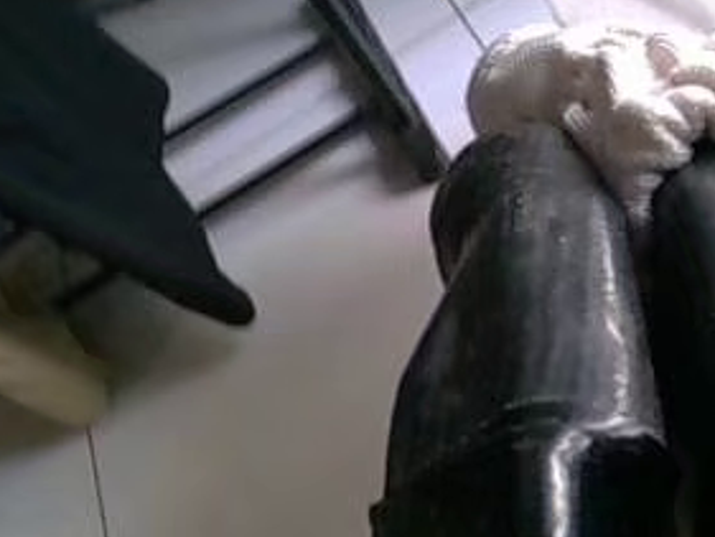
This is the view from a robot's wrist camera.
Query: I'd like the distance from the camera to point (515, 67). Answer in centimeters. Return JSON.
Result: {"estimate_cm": 9.2}
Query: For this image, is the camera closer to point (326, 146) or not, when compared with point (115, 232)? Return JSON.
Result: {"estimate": false}
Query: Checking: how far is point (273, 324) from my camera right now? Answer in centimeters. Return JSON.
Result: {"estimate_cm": 101.3}
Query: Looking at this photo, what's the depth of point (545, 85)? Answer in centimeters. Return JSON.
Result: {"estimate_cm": 8.6}
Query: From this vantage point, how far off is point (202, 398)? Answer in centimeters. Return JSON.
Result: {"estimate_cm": 99.7}
